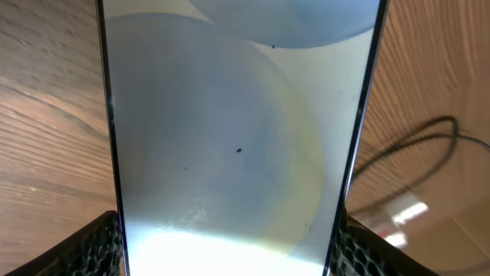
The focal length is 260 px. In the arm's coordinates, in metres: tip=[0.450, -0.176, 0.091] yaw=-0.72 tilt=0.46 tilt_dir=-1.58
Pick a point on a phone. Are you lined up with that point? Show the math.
Phone: pixel (239, 63)
Spot straight below the gripper: (229, 226)
Error right in the image ≈ 0.010 m
Error up in the image ≈ 0.052 m
Image right, in the arm's axes = (cos(yaw), sin(yaw)) = (cos(-0.72), sin(-0.72)) = (0.752, -0.659)
Image up, in the arm's axes = (-sin(yaw), cos(yaw)) = (0.659, 0.752)
Move = error right * image right + error up * image up = 0.010 * (0.752, -0.659) + 0.052 * (0.659, 0.752) = (0.042, 0.033) m
New position = tip + move = (0.450, -0.176) + (0.042, 0.033) = (0.492, -0.143) m
Length of the move = sqrt(0.042^2 + 0.033^2) = 0.053 m
Lined up (within 0.02 m)? 0.053 >= 0.02, so no
